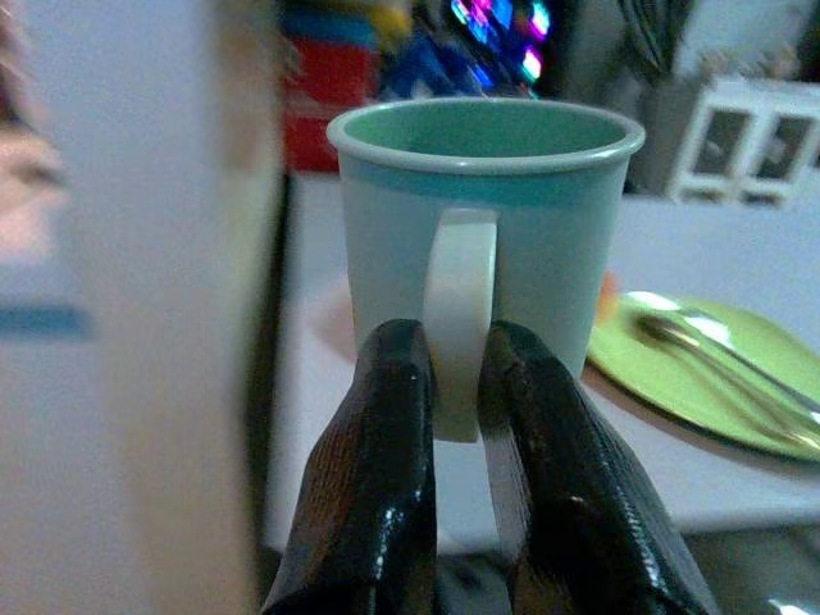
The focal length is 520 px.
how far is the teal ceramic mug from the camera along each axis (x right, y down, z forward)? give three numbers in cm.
[1.6, -2.1, 11.0]

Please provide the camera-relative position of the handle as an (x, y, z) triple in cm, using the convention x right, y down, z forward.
[0.8, 0.2, 9.1]

